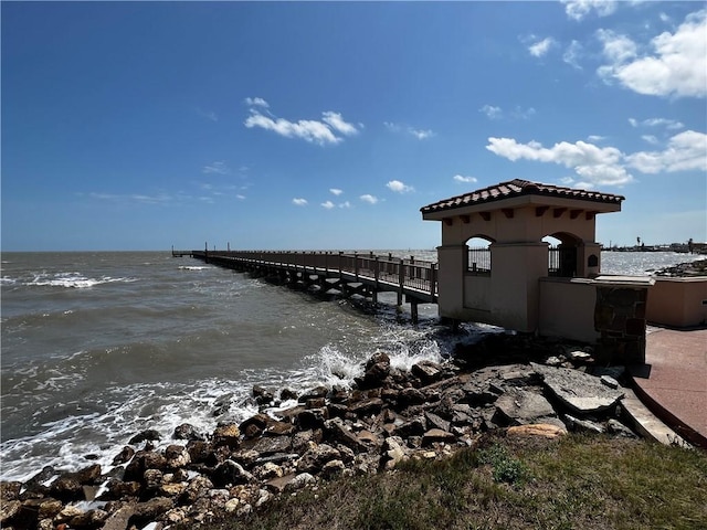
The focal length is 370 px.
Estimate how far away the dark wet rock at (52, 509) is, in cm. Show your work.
Endpoints: (38, 506), (63, 506)
True size ≈ 33.3 cm
Apparent size = 63 - 38 = 25 px
Depth = focal length * true size / apparent size = 370 * 33.3 / 25 = 492.8 cm
